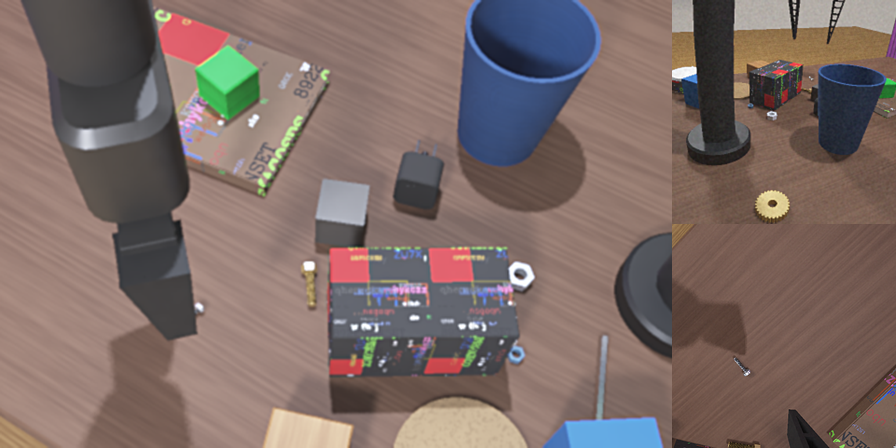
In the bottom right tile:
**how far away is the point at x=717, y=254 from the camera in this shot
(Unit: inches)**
The camera's distance to the point at x=717, y=254 comes out to 8.7 inches.

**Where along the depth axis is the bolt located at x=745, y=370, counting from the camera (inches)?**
The camera sees the bolt located at x=745, y=370 at a depth of 9.7 inches.

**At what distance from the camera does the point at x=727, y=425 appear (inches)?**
In this image, the depth of the point at x=727, y=425 is roughly 10.4 inches.

